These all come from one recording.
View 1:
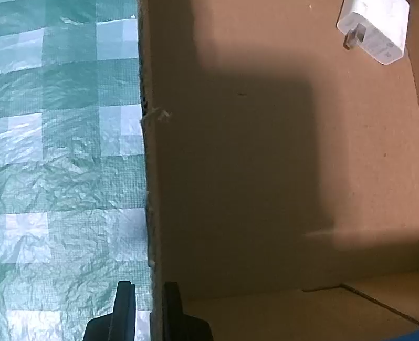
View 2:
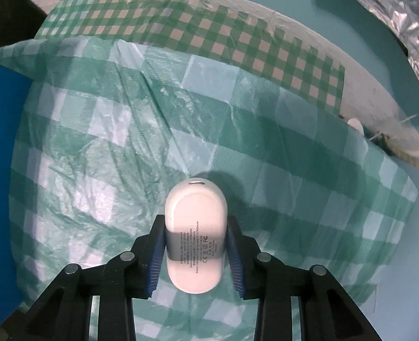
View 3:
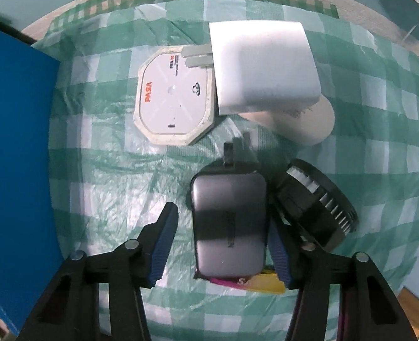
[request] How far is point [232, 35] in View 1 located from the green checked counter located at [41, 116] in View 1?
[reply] I get 4.9 inches.
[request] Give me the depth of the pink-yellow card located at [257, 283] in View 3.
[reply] Close to 5.1 inches.
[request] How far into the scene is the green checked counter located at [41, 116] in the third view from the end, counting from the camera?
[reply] Its depth is about 6.5 inches.
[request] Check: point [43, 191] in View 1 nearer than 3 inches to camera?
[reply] No.
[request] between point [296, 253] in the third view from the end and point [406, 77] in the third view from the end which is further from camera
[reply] Point [406, 77] in the third view from the end is deeper.
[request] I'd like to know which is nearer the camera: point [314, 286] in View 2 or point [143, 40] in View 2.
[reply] Point [314, 286] in View 2, I think.
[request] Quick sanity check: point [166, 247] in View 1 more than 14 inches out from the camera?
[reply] No.
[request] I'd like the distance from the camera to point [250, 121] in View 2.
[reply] Close to 4.9 inches.
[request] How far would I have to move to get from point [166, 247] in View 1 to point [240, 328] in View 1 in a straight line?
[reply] roughly 2.4 inches
